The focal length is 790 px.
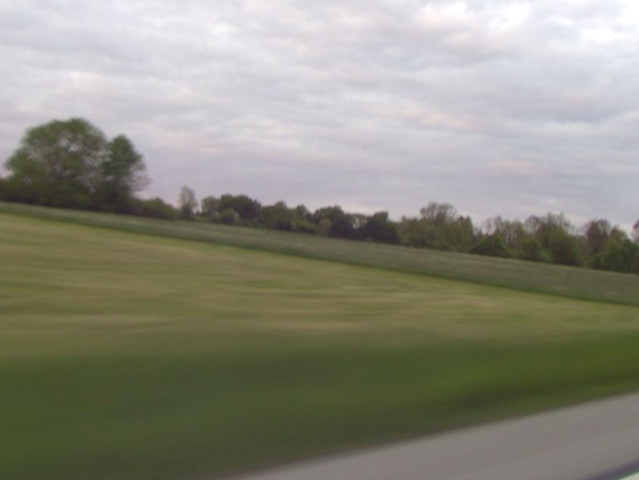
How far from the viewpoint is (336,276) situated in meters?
37.1

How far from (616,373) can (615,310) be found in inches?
984

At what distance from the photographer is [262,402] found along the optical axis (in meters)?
7.77

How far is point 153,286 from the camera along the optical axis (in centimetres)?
2454

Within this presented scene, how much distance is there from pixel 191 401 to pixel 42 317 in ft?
27.1

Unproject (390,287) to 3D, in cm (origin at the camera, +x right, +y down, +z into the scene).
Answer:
(300, 199, 3461)

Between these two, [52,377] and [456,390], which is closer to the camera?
[52,377]

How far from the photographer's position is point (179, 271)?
3113 cm

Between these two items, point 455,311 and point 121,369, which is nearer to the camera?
point 121,369

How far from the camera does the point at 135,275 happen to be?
27.6 metres

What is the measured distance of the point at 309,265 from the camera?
141 ft

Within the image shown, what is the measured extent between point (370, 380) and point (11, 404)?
170 inches

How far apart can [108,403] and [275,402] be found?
1.65 m

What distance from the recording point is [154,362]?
27.7ft

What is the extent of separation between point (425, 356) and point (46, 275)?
15709mm

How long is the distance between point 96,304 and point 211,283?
33.3ft

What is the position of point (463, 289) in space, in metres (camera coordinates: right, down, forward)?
(6.79, 2.31, 38.82)

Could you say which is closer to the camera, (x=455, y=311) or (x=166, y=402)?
(x=166, y=402)

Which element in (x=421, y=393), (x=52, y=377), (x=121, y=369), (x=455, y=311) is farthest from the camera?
(x=455, y=311)

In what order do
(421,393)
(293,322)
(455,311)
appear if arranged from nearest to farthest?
(421,393)
(293,322)
(455,311)

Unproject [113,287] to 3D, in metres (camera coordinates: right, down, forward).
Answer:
(-6.01, 1.33, 22.52)

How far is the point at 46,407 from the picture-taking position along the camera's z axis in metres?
7.07

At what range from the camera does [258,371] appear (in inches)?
359
